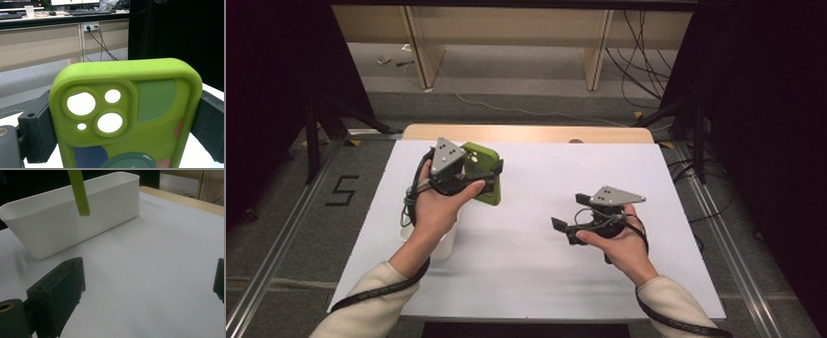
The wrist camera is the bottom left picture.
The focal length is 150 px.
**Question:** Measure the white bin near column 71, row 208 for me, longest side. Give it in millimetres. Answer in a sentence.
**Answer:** The span of the white bin near column 71, row 208 along its longest direction is 252 mm.

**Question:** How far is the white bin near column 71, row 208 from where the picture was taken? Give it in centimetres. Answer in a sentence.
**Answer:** Relative to the camera, the white bin near column 71, row 208 sits at a depth of 27.7 cm.

